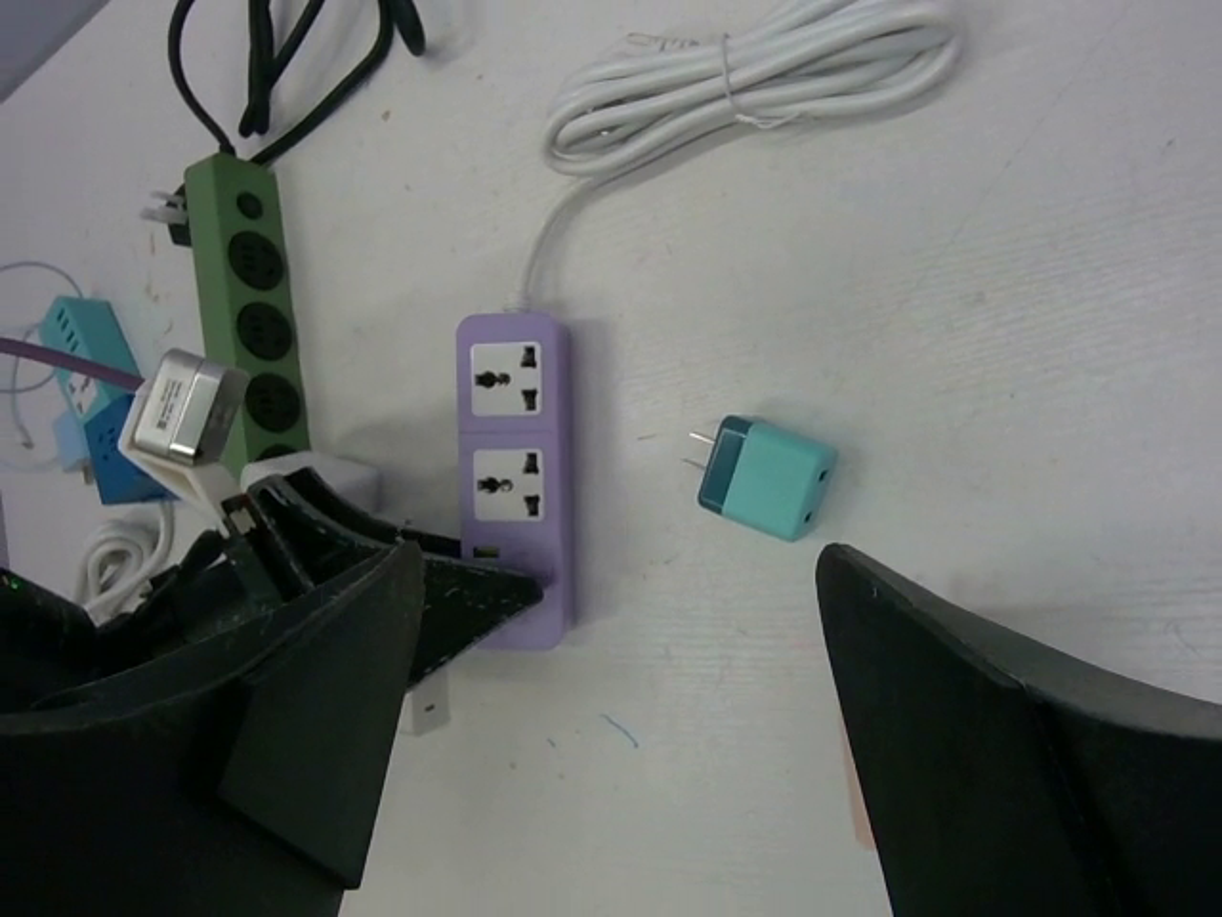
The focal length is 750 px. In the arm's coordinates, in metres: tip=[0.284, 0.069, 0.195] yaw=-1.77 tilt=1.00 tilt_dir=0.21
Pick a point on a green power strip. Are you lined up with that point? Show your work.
Green power strip: pixel (249, 323)
Where the gripper would land, going straight down: (856, 516)
Error right in the picture ≈ -0.349 m
Error up in the picture ≈ 0.106 m
Picture right, in the arm's axes = (cos(yaw), sin(yaw)) = (cos(-1.77), sin(-1.77)) = (-0.198, -0.980)
Picture up, in the arm's axes = (-sin(yaw), cos(yaw)) = (0.980, -0.198)
Move = error right * picture right + error up * picture up = -0.349 * (-0.198, -0.980) + 0.106 * (0.980, -0.198) = (0.173, 0.321) m
New position = tip + move = (0.284, 0.069) + (0.173, 0.321) = (0.457, 0.390) m
Length of the move = sqrt(0.173^2 + 0.321^2) = 0.365 m
Lined up (within 0.02 m)? 0.365 >= 0.02, so no
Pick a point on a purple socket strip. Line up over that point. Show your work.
Purple socket strip: pixel (516, 392)
Where the gripper would land, going straight down: (856, 516)
Error right in the picture ≈ -0.151 m
Error up in the picture ≈ 0.055 m
Picture right, in the arm's axes = (cos(yaw), sin(yaw)) = (cos(-1.77), sin(-1.77)) = (-0.198, -0.980)
Picture up, in the arm's axes = (-sin(yaw), cos(yaw)) = (0.980, -0.198)
Move = error right * picture right + error up * picture up = -0.151 * (-0.198, -0.980) + 0.055 * (0.980, -0.198) = (0.084, 0.137) m
New position = tip + move = (0.284, 0.069) + (0.084, 0.137) = (0.368, 0.206) m
Length of the move = sqrt(0.084^2 + 0.137^2) = 0.161 m
Lined up to begin with (within 0.02 m)? 0.161 >= 0.02, so no
